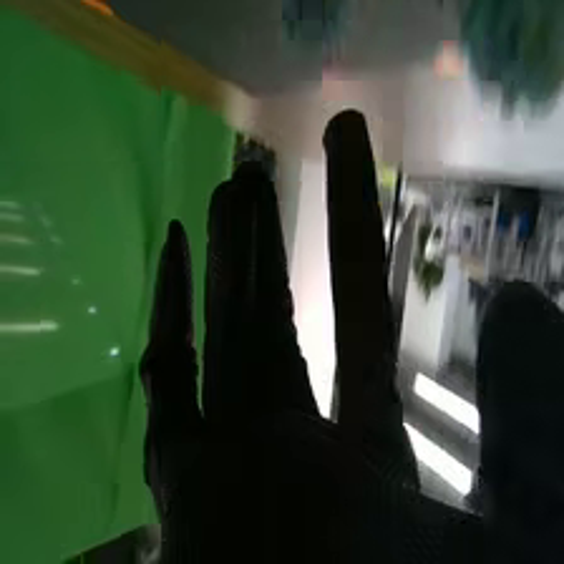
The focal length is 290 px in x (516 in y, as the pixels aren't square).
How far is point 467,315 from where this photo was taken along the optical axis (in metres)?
2.679

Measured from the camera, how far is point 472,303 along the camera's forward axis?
2635 mm

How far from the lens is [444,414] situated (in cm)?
280.8

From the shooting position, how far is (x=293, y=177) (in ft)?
7.421

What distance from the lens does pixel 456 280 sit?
2637 millimetres

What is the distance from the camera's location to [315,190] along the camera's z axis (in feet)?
7.440

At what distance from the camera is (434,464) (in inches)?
110.61
